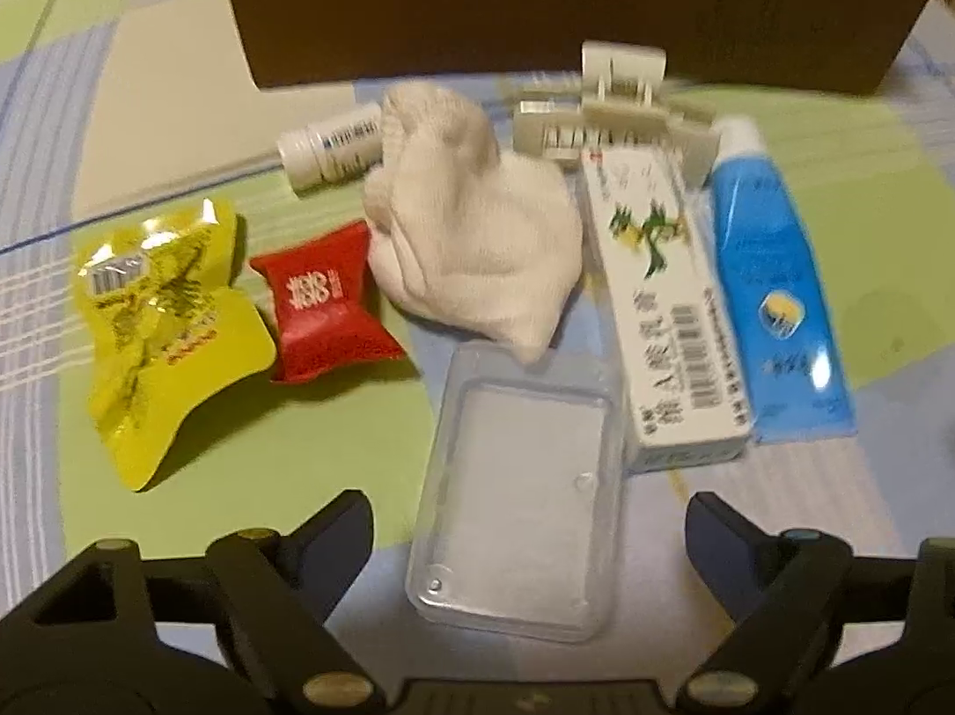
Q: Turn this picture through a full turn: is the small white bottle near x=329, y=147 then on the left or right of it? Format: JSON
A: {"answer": "left"}
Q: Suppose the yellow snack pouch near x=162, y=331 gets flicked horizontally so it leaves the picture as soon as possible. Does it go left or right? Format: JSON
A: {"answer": "left"}
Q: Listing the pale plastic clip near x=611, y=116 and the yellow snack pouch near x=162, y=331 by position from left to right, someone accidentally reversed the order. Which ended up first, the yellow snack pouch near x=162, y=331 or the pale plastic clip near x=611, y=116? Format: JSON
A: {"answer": "the pale plastic clip"}
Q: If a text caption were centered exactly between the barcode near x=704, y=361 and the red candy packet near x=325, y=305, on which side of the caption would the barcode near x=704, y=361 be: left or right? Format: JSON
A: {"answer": "right"}
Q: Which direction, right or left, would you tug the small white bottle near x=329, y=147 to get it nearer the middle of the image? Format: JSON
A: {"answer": "right"}
